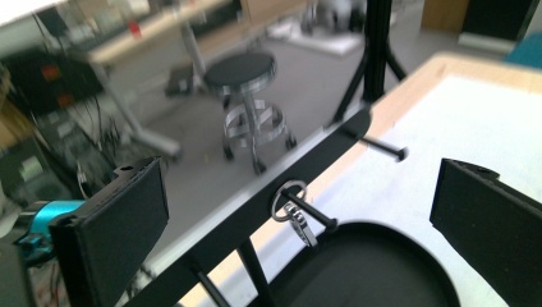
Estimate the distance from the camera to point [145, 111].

about 196.4 centimetres

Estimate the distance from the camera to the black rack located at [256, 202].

about 16.1 centimetres

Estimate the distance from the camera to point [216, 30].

about 250.6 centimetres

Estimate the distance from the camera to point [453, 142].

about 41.2 centimetres

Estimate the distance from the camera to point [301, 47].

about 228.1 centimetres

